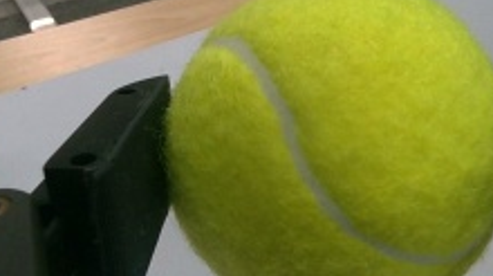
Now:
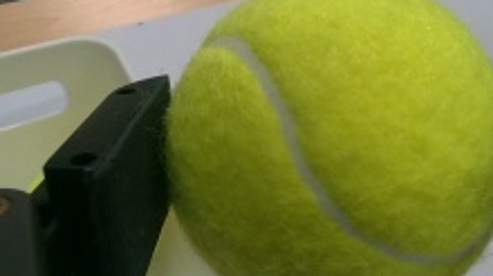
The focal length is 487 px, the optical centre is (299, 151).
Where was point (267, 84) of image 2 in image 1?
moved
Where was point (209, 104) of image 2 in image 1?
on the gripper
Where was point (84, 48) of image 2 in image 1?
out of view
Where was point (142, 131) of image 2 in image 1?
on the gripper
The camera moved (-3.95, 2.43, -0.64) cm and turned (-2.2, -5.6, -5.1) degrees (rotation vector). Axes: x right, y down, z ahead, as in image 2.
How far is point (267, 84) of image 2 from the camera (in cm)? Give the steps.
Same point in image 1: it moved, so can't triangulate
Depth by eye ≈ 8.1 cm
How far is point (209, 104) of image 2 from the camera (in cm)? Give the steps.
Same point in image 1: it moves with the camera, so can't triangulate
Depth by eye ≈ 8.7 cm
